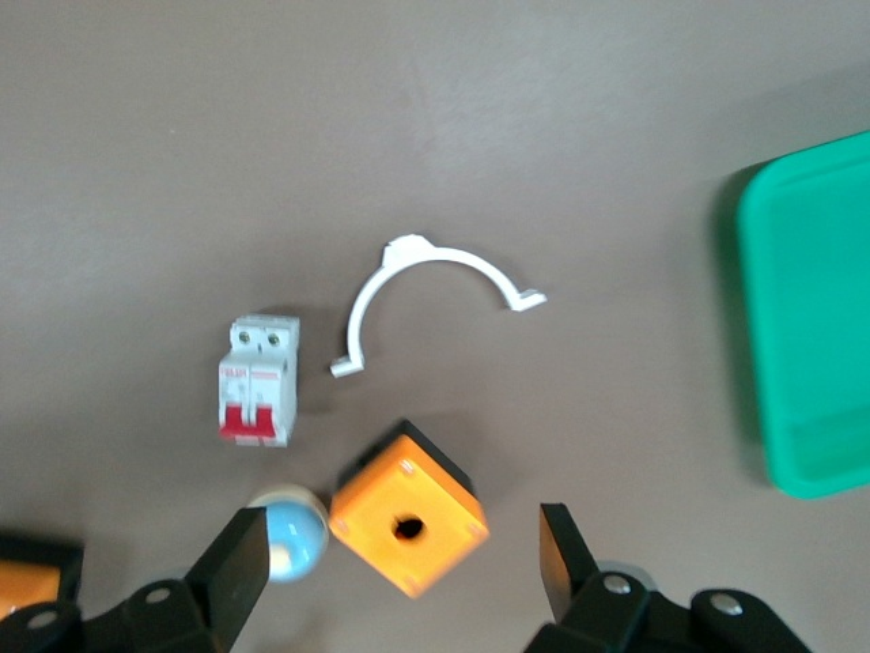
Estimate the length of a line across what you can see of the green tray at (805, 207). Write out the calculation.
True size ≈ 25.8 cm
Edge pixels: (804, 151), (804, 497)
Size in pixels = 497 − 151 = 346 px
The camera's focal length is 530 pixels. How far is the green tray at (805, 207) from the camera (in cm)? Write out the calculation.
Depth = focal length × true size ÷ size in pixels = 530 × 25.8 ÷ 346 = 39.5 cm
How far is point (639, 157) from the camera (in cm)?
35.8
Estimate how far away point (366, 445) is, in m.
0.395
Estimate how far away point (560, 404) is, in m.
0.401
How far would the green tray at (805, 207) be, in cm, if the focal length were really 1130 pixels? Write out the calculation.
Depth = focal length × true size ÷ size in pixels = 1130 × 25.8 ÷ 346 = 84.3 cm
